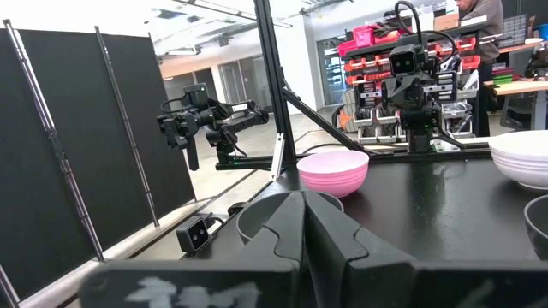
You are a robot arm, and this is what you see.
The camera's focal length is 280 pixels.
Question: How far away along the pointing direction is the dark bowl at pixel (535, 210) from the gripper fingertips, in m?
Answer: ~0.168m.

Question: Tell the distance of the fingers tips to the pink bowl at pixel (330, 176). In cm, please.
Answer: ~43.6cm.

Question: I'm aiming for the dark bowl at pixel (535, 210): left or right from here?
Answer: Right.

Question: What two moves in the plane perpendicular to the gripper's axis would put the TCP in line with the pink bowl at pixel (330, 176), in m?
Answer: Right 0.095m / down 0.170m.

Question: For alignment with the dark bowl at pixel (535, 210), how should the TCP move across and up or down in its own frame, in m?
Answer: Right 0.276m / down 0.107m.

